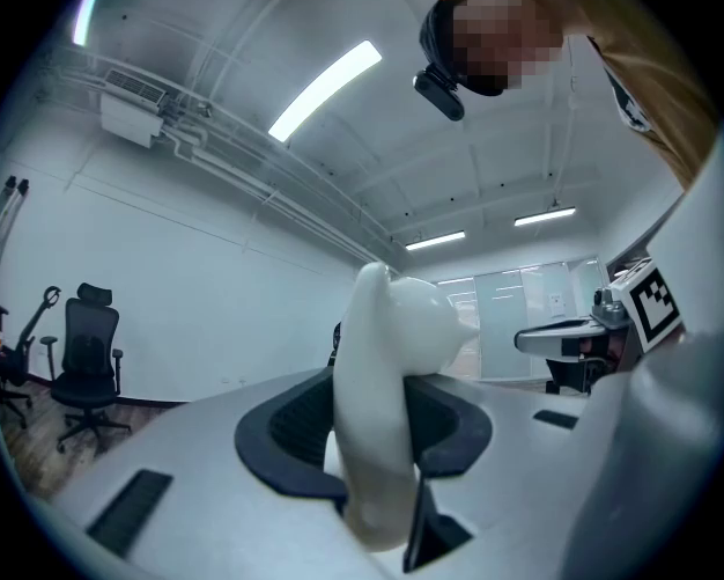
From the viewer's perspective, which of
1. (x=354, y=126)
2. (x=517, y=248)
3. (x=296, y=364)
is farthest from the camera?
(x=517, y=248)

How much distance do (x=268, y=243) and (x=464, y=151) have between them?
340.8 cm

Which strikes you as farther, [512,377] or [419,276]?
[419,276]

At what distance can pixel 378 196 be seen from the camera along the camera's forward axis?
3.33 m

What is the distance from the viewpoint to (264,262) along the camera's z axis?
234.1cm

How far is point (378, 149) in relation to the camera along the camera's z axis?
2.29 m

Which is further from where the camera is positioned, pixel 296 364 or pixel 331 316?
pixel 331 316

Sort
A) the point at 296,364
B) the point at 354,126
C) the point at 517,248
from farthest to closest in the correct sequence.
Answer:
1. the point at 517,248
2. the point at 296,364
3. the point at 354,126

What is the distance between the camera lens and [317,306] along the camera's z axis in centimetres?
306.7

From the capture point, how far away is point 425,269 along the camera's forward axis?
14.959ft

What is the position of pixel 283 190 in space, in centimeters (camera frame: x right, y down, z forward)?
(-128.4, -163.9, 250.4)

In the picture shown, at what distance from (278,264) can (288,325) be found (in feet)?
3.15

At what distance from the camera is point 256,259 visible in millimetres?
2240

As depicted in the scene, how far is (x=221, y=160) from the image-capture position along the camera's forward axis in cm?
135.3

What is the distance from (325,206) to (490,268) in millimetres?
3953

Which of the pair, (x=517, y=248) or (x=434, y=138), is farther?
(x=517, y=248)

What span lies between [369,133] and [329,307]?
9.760 ft

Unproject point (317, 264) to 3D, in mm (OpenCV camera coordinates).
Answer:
(-834, -477, 3195)

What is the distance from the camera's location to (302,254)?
2935 mm

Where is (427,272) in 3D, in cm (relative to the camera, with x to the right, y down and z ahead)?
(174.9, -46.3, 451.1)

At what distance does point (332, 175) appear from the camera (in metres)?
2.79

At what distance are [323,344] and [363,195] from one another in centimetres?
302.8

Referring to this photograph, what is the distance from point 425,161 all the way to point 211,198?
326.3 centimetres
